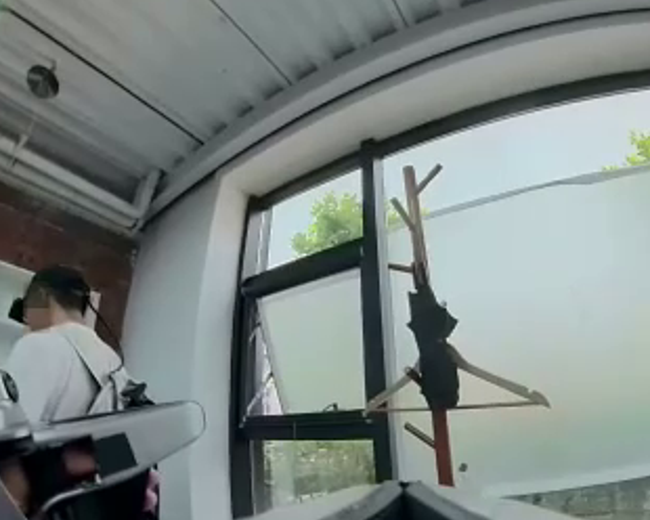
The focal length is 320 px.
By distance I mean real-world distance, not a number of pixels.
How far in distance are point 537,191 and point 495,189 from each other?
0.189 meters

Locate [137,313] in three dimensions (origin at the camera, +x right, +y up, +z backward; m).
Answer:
(-1.369, -0.333, -2.222)

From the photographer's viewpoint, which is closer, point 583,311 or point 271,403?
point 583,311

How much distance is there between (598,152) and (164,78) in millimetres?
2286

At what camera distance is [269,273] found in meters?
1.848

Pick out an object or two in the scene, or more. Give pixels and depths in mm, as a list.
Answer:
- stand (424,273): 680 mm

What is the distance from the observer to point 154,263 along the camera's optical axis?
2.313 meters

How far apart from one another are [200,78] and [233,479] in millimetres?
2223

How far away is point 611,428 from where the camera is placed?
2.259 feet

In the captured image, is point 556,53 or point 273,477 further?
point 273,477

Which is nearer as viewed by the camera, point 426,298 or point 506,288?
point 426,298

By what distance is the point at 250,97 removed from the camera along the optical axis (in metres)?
1.927

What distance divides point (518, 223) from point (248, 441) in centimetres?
175.8

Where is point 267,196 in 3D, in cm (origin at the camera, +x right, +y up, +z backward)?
(-39.5, 43.7, -224.3)

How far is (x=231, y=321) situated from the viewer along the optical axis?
1.853 metres

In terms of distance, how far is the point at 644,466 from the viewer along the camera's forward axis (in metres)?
0.563

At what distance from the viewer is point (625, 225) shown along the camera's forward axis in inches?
35.68

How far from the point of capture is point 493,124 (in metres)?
1.455
